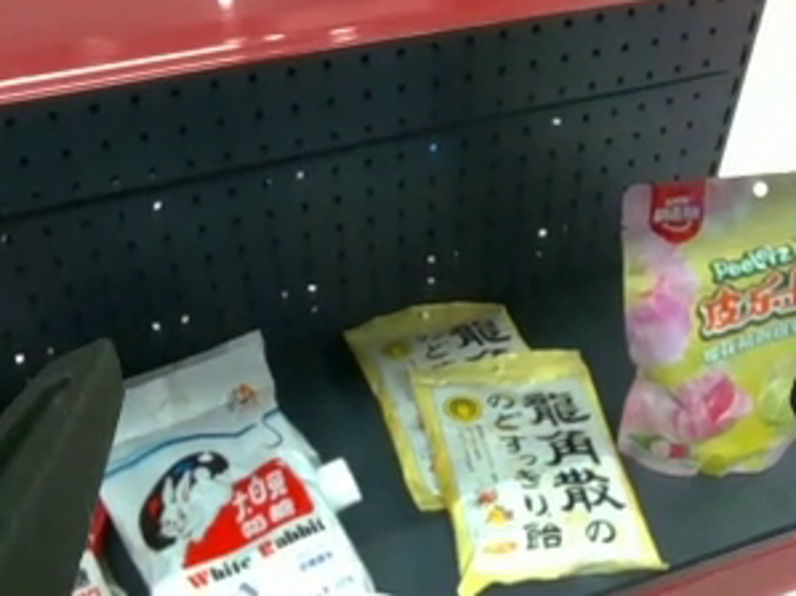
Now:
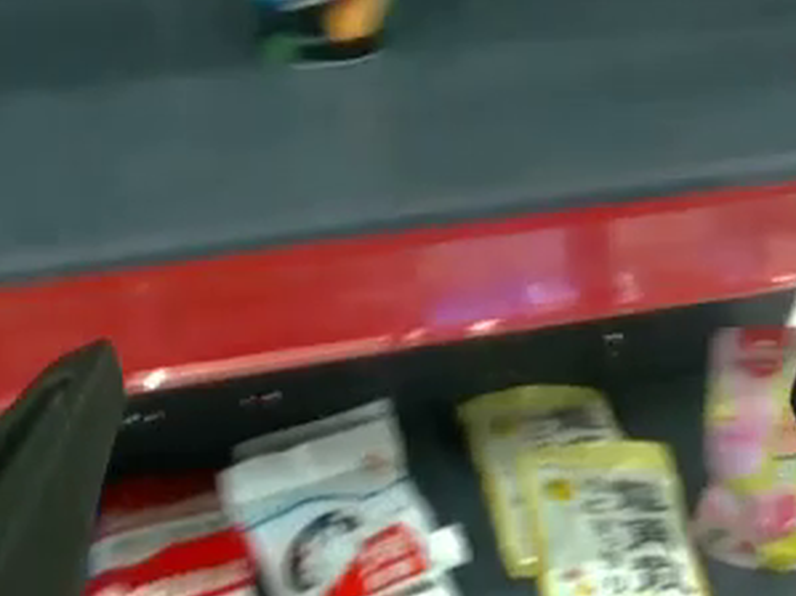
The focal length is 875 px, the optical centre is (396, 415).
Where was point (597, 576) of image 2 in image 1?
[516, 497]
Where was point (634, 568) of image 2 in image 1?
[557, 484]
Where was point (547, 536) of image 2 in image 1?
[455, 460]
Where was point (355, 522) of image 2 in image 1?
[225, 463]
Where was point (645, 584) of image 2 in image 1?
[570, 501]
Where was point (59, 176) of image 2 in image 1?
out of view
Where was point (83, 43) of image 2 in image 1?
out of view
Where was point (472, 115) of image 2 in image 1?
out of view
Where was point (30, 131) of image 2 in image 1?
out of view
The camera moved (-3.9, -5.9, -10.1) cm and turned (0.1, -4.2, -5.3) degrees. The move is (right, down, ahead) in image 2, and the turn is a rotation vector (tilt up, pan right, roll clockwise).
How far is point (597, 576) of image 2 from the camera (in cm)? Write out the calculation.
Same point in image 1: (516, 497)
Lens distortion: small
Without the rotation = (516, 497) rotated by (-0.1, 4.2, 5.3) degrees = (574, 513)
Parallax in y = 513 - 576 = -63 px
Pixels from centre = 513 - 415 = 98 px
Depth = (focal length * move down - pixels from centre * move ahead) / parallax = (875 * (-5.9) - 98 * (-10.1)) / (-63) = (-5162.5 - (-989.8)) / (-63) = -4172.7 / (-63) = 66.2 cm
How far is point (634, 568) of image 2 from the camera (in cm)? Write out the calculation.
Same point in image 1: (557, 484)
Lens distortion: small
Without the rotation = (557, 484) rotated by (-0.1, 4.2, 5.3) degrees = (617, 504)
Parallax in y = 504 - 568 = -64 px
Pixels from centre = 504 - 415 = 89 px
Depth = (focal length * move down - pixels from centre * move ahead) / parallax = (875 * (-5.9) - 89 * (-10.1)) / (-64) = (-5162.5 - (-898.9)) / (-64) = -4263.6 / (-64) = 66.6 cm
